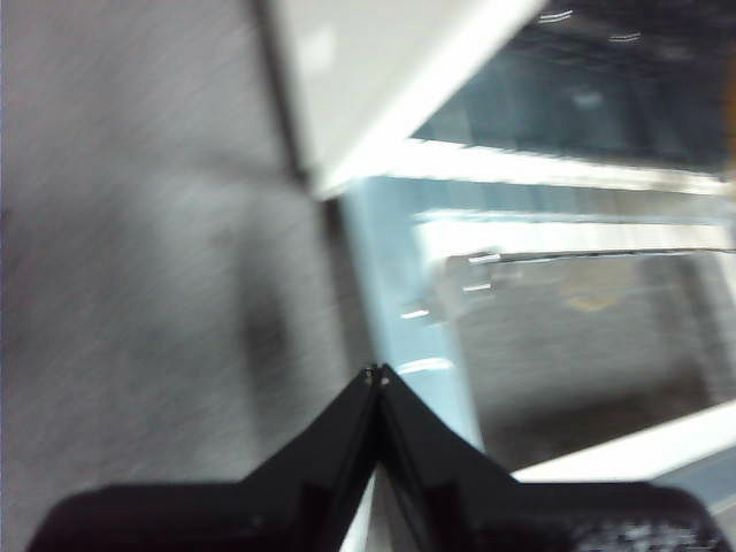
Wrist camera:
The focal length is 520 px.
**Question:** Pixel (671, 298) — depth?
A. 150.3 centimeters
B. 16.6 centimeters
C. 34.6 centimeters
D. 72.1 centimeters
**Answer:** C

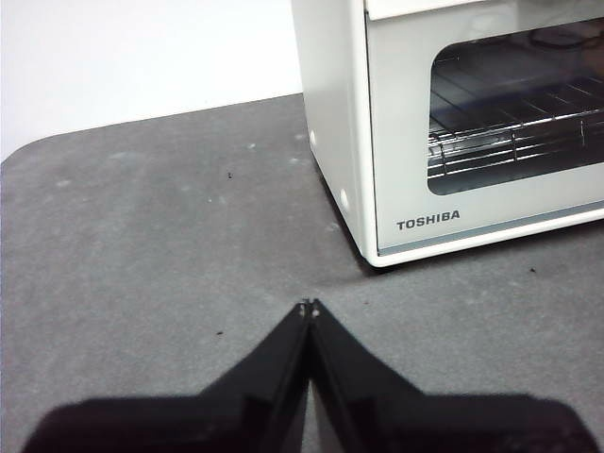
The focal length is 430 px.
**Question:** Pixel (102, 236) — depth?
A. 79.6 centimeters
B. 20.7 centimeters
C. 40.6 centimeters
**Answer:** C

